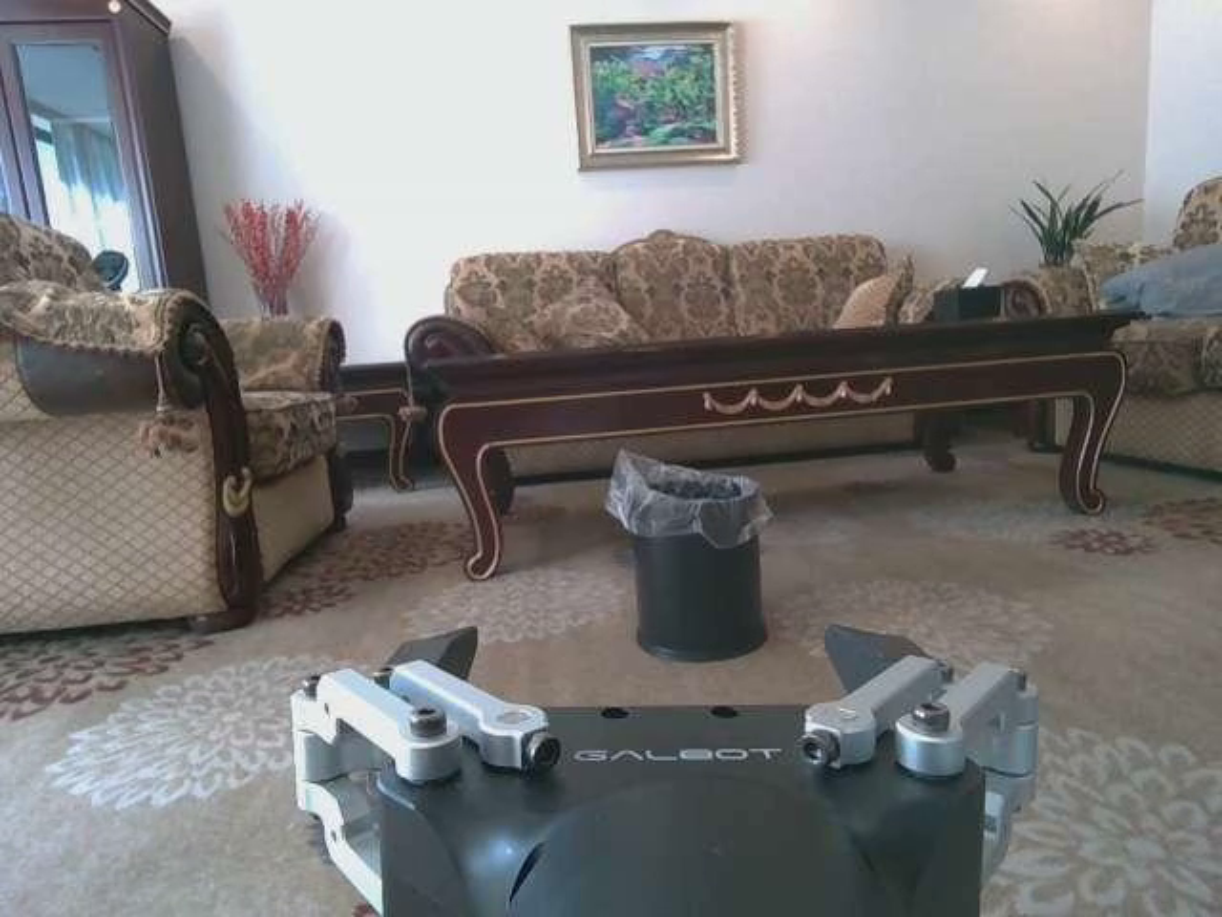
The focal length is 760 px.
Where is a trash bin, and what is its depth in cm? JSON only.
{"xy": [694, 524], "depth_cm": 118.0}
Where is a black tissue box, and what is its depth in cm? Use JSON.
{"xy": [961, 304], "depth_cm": 196.5}
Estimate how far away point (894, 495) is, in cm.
229.3
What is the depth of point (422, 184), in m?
3.57
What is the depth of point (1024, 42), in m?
3.76
